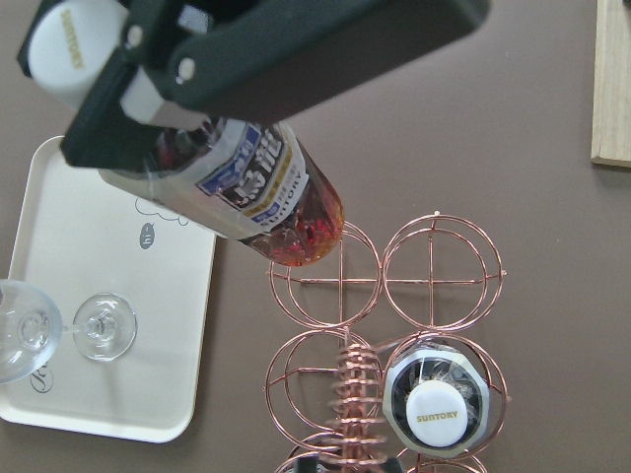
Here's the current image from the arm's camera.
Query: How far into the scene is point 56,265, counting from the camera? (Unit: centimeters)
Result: Close to 49.6 centimeters.
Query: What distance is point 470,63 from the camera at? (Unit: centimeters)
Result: Approximately 48.7 centimeters.
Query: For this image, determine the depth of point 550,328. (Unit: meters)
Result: The camera is 0.437 meters from point 550,328.
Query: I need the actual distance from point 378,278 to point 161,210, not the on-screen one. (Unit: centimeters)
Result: ~24.2 centimeters
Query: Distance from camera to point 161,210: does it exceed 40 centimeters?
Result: Yes
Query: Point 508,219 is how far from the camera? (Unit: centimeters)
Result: Close to 45.7 centimeters.
